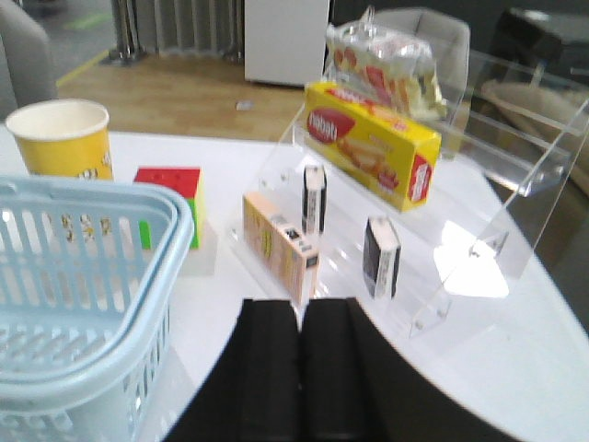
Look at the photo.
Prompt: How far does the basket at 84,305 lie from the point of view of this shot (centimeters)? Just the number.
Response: 51

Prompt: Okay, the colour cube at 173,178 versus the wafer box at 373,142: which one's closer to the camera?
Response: wafer box

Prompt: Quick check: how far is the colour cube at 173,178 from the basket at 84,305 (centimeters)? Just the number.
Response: 21

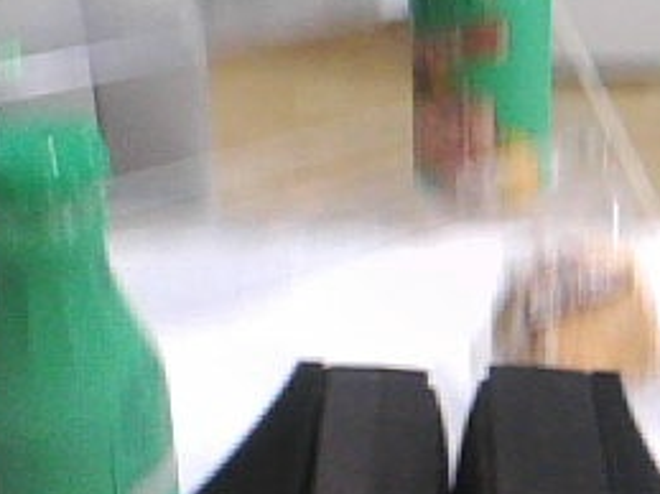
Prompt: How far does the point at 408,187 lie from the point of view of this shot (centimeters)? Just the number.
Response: 58

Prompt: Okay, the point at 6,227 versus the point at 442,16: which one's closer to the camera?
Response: point at 6,227

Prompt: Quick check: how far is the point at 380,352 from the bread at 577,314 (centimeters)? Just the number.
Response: 29

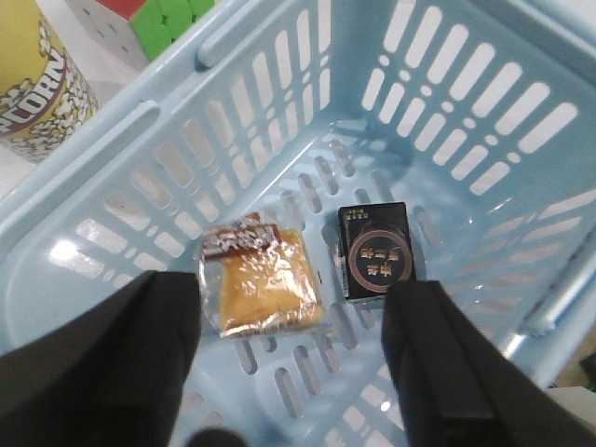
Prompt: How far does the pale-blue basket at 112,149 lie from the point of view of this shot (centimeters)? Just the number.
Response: 23

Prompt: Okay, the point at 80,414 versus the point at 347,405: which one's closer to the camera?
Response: point at 80,414

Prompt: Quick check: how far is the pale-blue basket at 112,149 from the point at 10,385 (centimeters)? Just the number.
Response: 18

